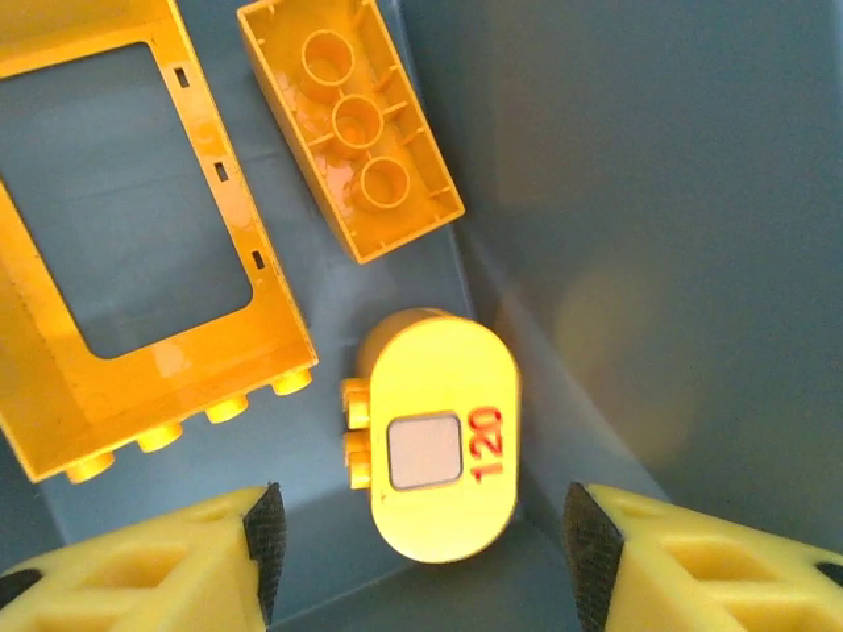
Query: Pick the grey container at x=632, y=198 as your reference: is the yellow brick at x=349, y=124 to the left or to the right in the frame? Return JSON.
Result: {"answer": "left"}
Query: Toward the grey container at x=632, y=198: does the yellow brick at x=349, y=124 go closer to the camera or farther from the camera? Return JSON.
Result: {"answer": "closer"}
